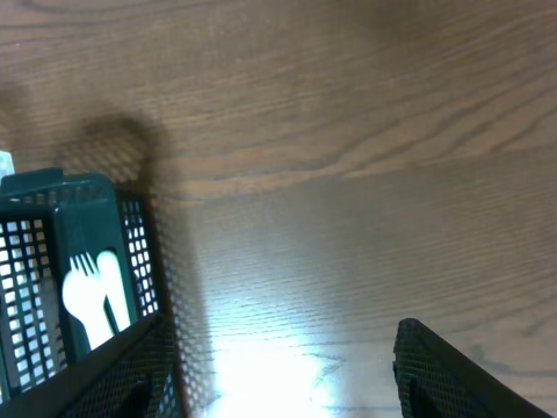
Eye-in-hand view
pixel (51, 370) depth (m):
0.360
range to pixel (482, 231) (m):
0.357
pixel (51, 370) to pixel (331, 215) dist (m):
0.308
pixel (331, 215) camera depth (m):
0.370
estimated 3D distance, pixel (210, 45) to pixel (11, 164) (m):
0.238
